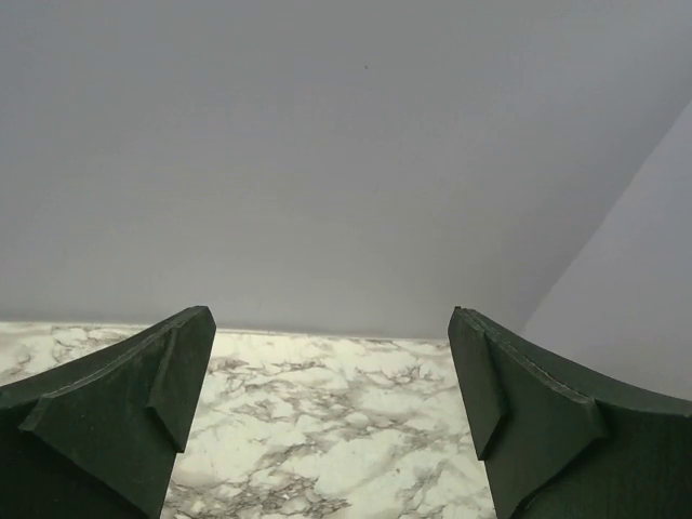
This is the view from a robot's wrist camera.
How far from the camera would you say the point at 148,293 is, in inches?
27 in.
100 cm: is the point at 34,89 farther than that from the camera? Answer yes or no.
No.
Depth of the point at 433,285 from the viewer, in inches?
34 in.
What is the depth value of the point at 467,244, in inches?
33 in.
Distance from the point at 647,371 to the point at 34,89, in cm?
106 cm.
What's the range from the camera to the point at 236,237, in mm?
675 mm.
